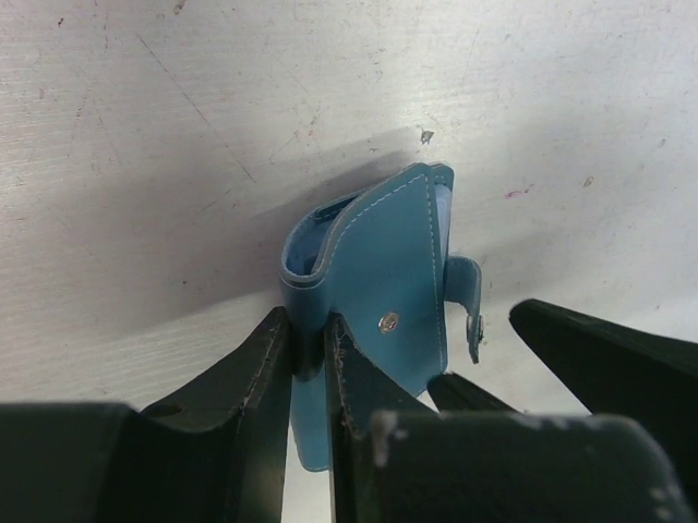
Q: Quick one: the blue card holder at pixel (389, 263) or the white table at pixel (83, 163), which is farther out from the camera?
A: blue card holder
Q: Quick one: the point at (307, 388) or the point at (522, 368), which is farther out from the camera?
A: point at (522, 368)
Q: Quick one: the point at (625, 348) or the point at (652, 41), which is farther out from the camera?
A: point at (652, 41)
